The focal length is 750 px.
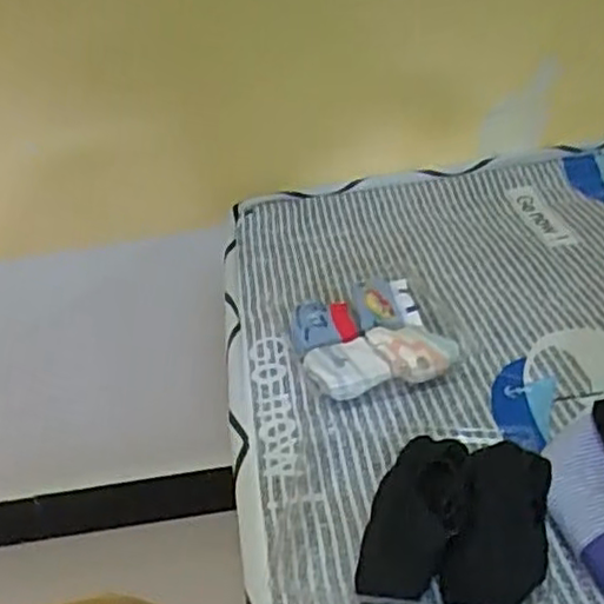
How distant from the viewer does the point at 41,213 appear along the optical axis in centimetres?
91.4

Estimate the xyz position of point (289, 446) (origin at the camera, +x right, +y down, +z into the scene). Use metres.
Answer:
(-0.009, 0.098, 0.511)

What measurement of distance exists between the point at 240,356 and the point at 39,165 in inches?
15.36

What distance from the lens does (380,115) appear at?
42.79 inches

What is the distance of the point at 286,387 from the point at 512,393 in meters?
0.163

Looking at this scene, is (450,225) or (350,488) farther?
(450,225)

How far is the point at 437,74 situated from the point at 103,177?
1.433 ft

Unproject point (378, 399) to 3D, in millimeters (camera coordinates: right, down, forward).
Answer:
(56, 71, 554)

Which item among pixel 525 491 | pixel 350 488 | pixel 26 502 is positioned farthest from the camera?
pixel 26 502

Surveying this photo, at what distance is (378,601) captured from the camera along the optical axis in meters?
0.395

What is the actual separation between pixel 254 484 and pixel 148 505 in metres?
0.600

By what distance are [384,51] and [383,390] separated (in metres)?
0.467

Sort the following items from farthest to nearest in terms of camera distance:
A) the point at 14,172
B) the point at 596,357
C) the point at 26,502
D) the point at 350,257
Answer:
the point at 26,502 → the point at 14,172 → the point at 350,257 → the point at 596,357

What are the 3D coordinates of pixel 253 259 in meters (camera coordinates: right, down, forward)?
(-0.049, -0.043, 0.759)

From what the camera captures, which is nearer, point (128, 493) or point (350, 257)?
point (350, 257)

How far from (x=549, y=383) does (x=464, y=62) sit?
52.2 centimetres

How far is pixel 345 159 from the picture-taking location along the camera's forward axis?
1.257 m

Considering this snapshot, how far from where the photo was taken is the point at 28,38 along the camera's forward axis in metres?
0.669

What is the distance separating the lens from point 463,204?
0.792m

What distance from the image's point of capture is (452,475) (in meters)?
0.427

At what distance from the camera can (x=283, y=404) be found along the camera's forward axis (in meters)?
0.553

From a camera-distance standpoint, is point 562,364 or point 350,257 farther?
point 350,257

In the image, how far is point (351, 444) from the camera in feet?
1.674
